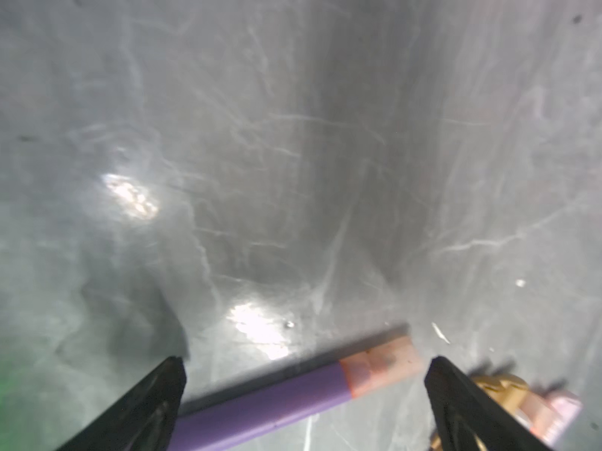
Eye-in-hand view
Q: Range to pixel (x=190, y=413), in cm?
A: Estimated at 8.3 centimetres.
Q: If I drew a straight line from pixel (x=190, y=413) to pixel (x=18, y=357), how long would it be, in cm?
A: Around 6.3 centimetres.
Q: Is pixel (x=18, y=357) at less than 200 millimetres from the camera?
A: yes
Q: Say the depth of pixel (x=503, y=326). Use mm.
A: About 140 millimetres.
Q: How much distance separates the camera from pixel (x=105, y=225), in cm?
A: Looks like 8.4 centimetres.
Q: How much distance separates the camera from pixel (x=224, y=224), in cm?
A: It's about 9.2 centimetres away.
